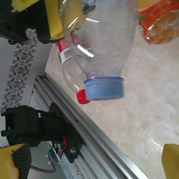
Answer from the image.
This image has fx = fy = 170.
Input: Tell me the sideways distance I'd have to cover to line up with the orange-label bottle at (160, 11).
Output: 8.3 cm right.
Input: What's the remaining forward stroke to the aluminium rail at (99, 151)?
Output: 18.8 cm.
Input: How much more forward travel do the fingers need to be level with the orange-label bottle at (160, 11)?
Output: 16.1 cm.
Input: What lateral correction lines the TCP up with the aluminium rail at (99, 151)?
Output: 0.9 cm right.
